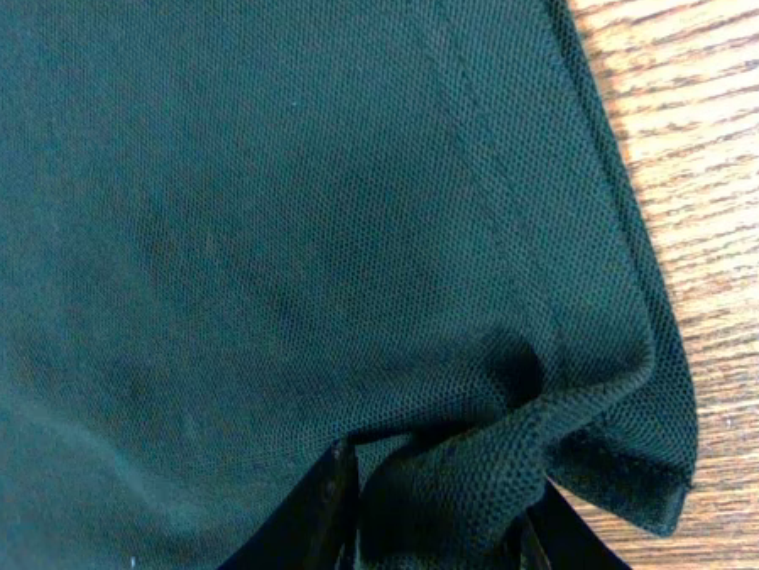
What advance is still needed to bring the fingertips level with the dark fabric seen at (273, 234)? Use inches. 1.1 inches
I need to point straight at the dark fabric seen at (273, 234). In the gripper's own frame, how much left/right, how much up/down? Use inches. 1.2 inches to the left and 1.3 inches up
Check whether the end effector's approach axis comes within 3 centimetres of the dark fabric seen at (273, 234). no
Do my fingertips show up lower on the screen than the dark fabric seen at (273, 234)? yes
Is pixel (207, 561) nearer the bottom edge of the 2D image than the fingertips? yes
